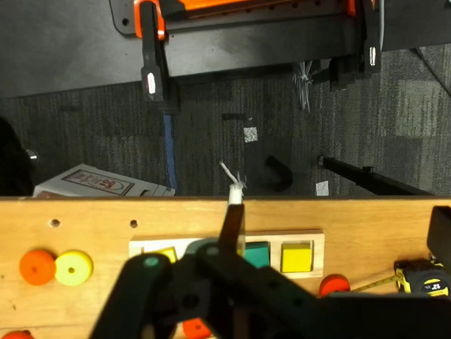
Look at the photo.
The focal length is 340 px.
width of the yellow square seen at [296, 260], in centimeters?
4cm.
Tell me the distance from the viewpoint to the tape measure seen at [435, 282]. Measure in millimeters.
401mm.
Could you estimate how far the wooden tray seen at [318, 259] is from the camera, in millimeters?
398mm.
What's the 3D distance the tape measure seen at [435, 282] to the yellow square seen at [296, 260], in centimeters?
16cm.
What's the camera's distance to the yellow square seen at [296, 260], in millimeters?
390mm.
